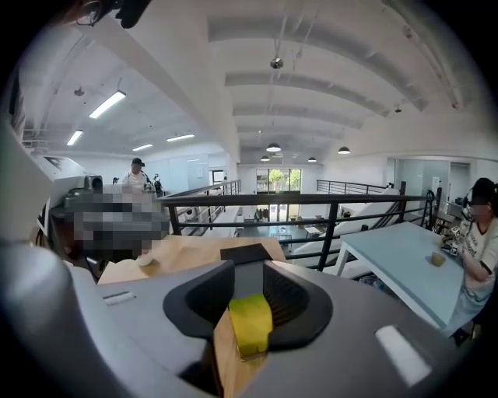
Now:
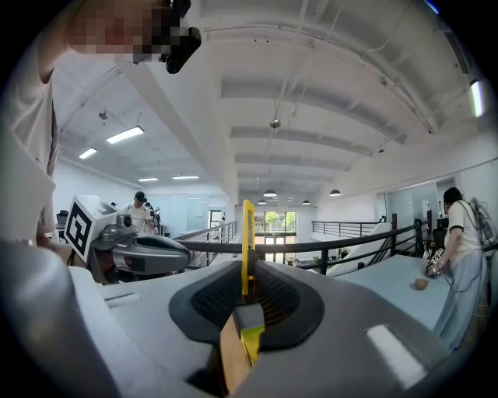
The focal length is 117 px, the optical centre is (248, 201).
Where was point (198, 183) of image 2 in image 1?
[196, 142]
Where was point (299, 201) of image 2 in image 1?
[305, 158]
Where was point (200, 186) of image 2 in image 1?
[198, 145]
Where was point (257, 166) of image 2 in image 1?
[258, 119]
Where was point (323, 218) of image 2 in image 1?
[329, 177]
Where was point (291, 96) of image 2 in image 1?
[294, 36]
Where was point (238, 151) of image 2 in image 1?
[236, 101]
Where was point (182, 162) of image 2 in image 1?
[175, 123]
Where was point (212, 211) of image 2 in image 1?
[213, 172]
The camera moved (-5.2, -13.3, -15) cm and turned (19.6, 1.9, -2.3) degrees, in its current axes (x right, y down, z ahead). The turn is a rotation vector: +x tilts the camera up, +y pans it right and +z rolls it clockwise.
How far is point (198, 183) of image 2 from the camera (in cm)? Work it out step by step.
In image 1: (196, 142)
Lens distortion: too large to triangulate
Depth by eye: about 563.3 cm
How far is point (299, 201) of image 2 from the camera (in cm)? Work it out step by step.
In image 1: (305, 158)
Lens distortion: too large to triangulate
Depth by eye: about 710.7 cm
